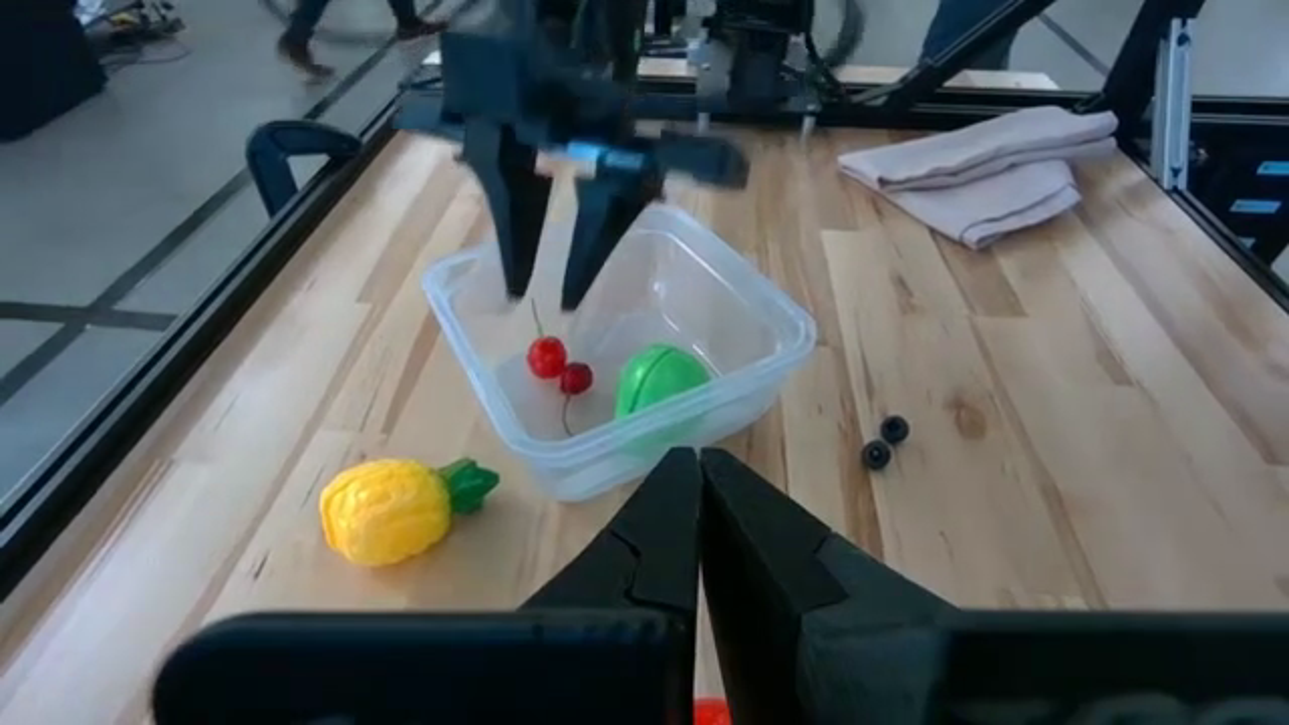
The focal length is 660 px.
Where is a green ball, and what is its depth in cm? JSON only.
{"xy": [665, 371], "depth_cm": 33.9}
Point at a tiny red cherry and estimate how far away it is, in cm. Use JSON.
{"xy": [548, 355], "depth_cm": 39.1}
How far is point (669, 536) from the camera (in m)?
0.073
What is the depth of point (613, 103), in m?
0.327
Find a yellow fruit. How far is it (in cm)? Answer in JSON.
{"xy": [387, 504], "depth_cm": 28.9}
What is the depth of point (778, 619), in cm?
6.3
